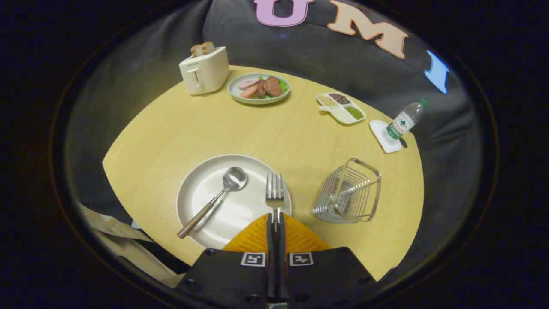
What depth does the camera see point 188,226 at?
18.2 centimeters.
Point 188,94 vs point 176,135: is the first one farther from the camera? Answer yes or no.
Yes.
Work out how far point 296,146 is from the camera's viewpoint.
33.6 centimeters.
How far away does point 205,190 sit from the point where this was shot?
25.2 centimeters.
Point 173,90: how much farther than point 225,223?
20.6 centimeters.
